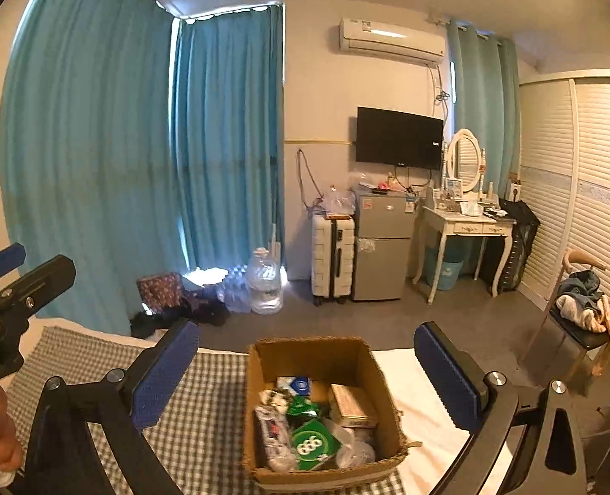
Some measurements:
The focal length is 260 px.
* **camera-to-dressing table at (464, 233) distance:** 1.6 m
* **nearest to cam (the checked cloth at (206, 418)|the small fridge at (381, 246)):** The checked cloth
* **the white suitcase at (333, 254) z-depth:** 1.8 m
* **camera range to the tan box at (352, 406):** 0.4 m
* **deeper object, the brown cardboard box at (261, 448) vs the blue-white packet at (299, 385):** The blue-white packet
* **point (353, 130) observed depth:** 1.9 m
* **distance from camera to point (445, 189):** 1.8 m
